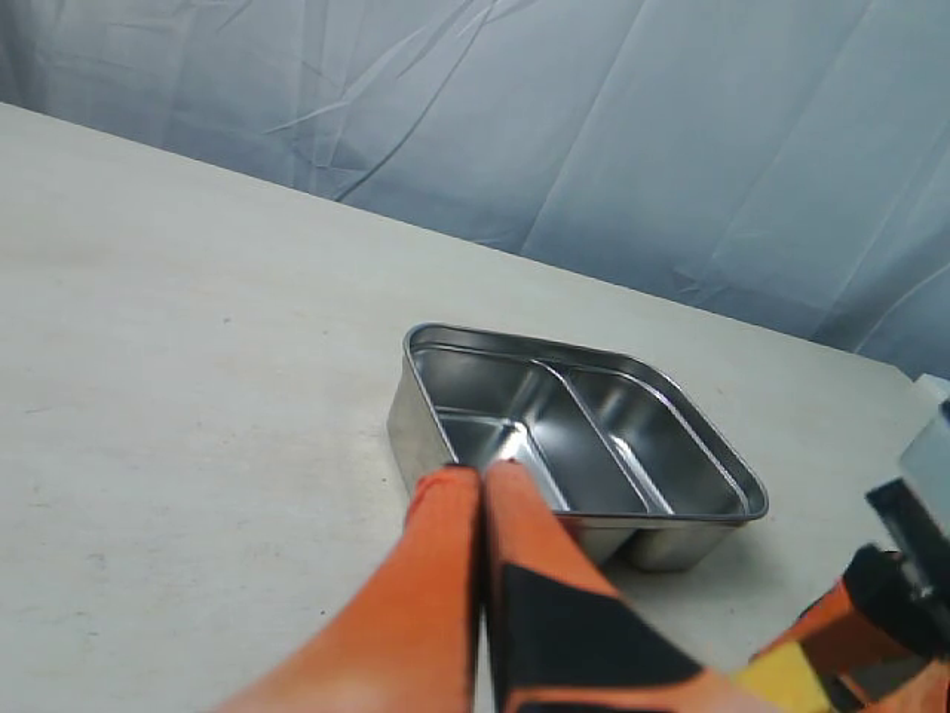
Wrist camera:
- Quick check: fingertips to the lunch box at pixel (407, 431), along the approach axis, how far?
1. 26.6 cm
2. 46.2 cm
- 1. 26.6 cm
- left or right to line up w/ the lunch box at pixel (407, 431)?
1. left
2. right
- 1. left
